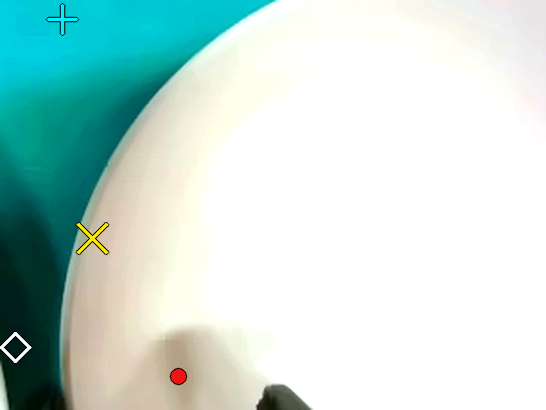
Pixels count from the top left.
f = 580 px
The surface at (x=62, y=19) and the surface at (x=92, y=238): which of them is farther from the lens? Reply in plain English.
Ranking the surface at (x=62, y=19) and the surface at (x=92, y=238) by depth, the farther comes out as the surface at (x=62, y=19).

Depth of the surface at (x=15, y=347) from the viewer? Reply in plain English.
From where the picture was taken, the surface at (x=15, y=347) is about 13.1 centimeters away.

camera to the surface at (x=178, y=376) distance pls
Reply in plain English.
The camera's distance to the surface at (x=178, y=376) comes out to 12.1 centimeters.

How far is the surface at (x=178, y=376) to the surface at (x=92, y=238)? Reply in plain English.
Measured point to point, the surface at (x=178, y=376) and the surface at (x=92, y=238) are 3.6 centimeters apart.

